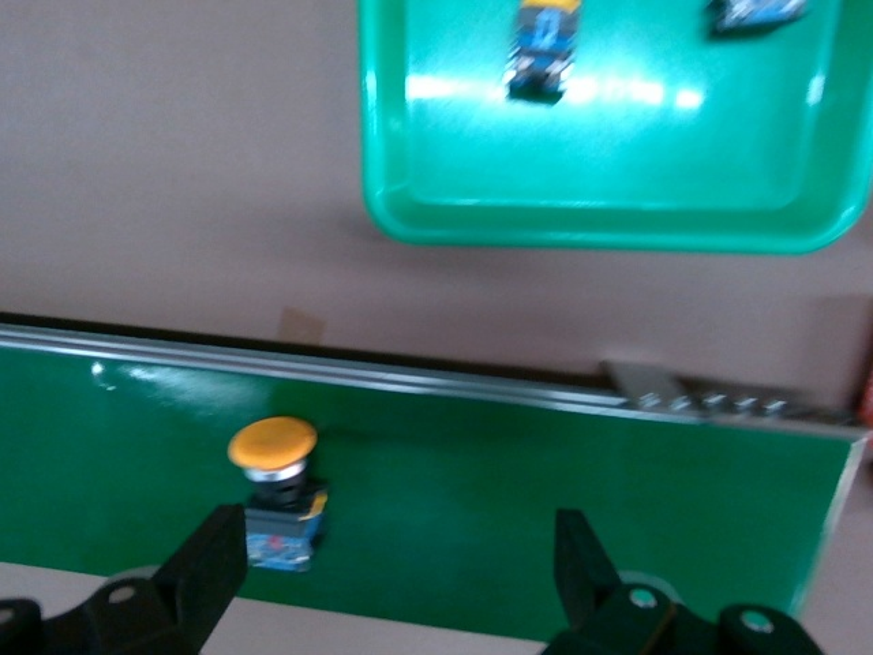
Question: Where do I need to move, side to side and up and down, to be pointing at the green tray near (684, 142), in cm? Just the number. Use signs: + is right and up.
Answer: (14.2, 14.5)

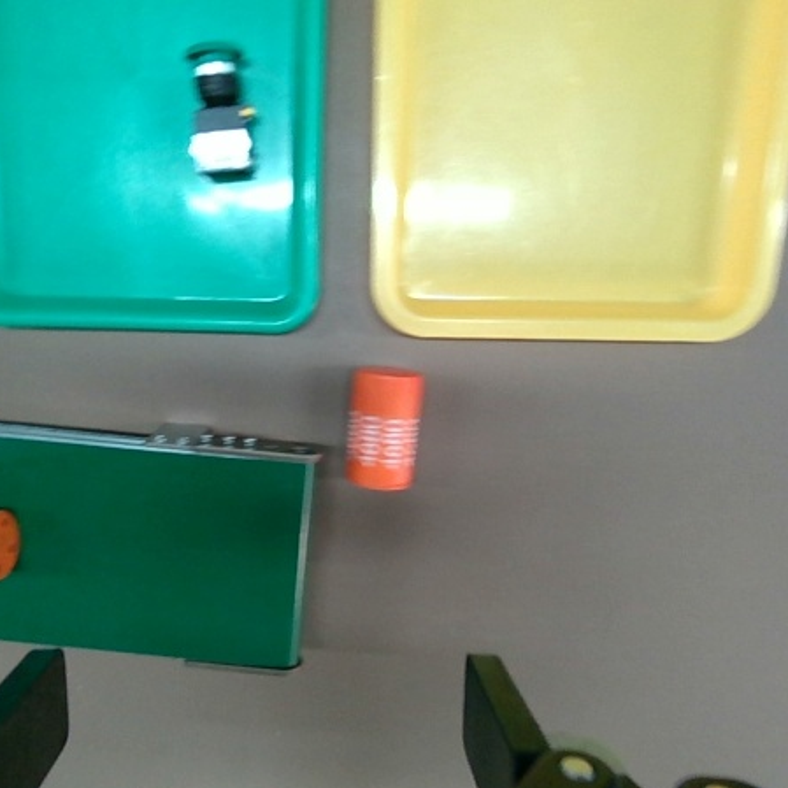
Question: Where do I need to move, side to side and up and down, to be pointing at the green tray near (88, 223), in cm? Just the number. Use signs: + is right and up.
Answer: (-14.8, 16.4)

